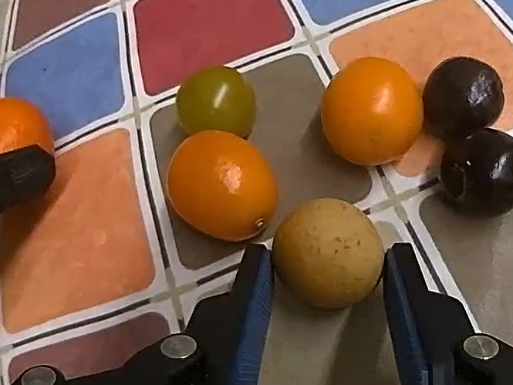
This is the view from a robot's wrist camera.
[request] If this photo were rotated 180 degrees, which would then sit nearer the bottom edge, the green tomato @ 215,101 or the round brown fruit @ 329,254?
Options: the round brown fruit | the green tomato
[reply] the green tomato
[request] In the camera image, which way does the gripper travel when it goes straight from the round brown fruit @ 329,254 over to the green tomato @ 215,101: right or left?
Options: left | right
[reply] left
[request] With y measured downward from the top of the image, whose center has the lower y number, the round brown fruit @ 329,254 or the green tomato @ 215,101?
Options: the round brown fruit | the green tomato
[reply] the green tomato
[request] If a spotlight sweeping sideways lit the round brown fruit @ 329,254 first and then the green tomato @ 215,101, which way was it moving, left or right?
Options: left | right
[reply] left
